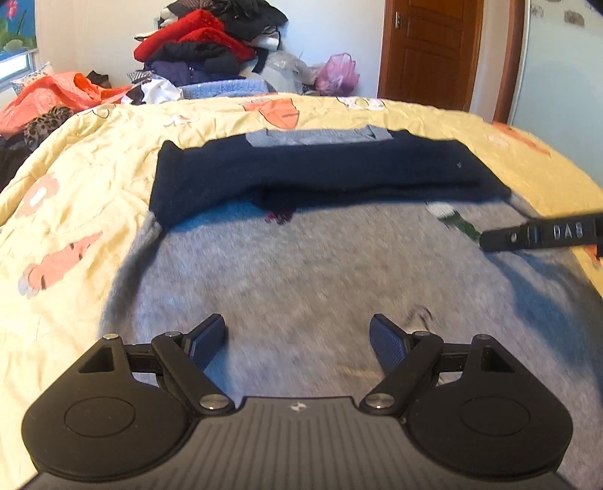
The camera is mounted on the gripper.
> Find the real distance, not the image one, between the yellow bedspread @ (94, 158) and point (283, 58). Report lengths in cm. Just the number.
153.6
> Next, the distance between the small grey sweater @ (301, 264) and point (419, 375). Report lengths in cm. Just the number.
12.5
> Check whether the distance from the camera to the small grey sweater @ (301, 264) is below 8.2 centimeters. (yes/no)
No
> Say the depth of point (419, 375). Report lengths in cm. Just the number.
6.9
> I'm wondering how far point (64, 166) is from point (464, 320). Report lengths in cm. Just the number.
51.9
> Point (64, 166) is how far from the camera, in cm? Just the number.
30.7
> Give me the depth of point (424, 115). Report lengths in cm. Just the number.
48.0
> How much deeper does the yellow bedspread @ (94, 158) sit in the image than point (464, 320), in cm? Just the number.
16.6
